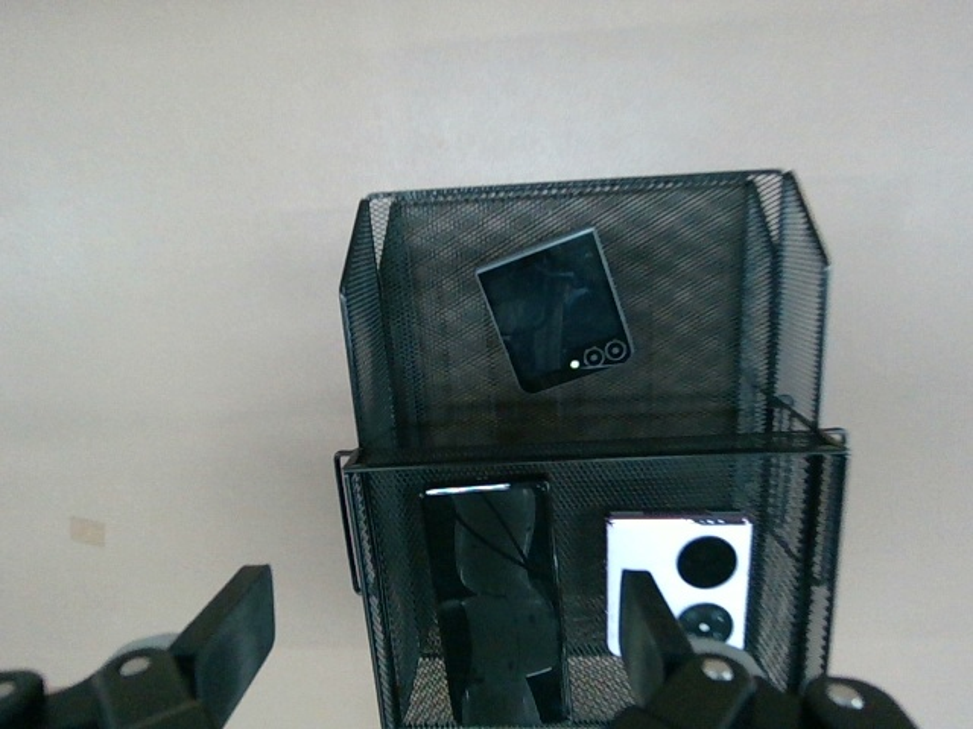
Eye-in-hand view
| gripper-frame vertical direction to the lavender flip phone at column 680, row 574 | Down |
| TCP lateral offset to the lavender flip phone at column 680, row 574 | Right by 11 cm |
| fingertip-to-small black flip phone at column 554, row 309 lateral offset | Right by 5 cm |
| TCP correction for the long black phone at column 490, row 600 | Right by 1 cm, down by 9 cm |
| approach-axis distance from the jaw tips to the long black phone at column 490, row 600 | 15 cm |
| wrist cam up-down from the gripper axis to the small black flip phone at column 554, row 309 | Up by 7 cm |
